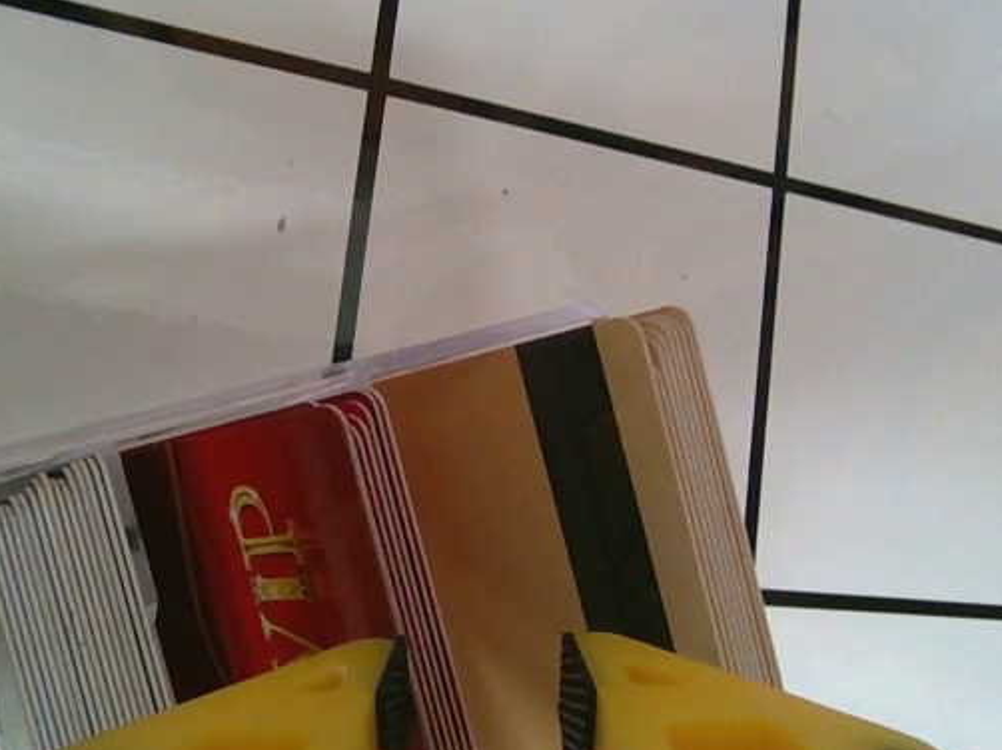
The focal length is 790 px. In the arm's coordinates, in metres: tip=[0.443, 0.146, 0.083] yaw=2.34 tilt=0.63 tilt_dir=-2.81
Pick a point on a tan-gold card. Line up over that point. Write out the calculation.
Tan-gold card: pixel (470, 501)
Spot straight below the gripper: (470, 665)
Offset right in the picture: about 0.001 m
Offset up in the picture: about 0.020 m
Picture right, in the arm's axes = (cos(yaw), sin(yaw)) = (cos(2.34), sin(2.34)) = (-0.696, 0.718)
Picture up, in the arm's axes = (-sin(yaw), cos(yaw)) = (-0.718, -0.696)
Move = offset right * picture right + offset up * picture up = 0.001 * (-0.696, 0.718) + 0.020 * (-0.718, -0.696) = (-0.015, -0.013) m
New position = tip + move = (0.443, 0.146) + (-0.015, -0.013) = (0.428, 0.133) m
Length of the move = sqrt((-0.015)^2 + (-0.013)^2) = 0.01985 m
Lined up before the move (within 0.02 m)? 0.01985 < 0.02, so yes
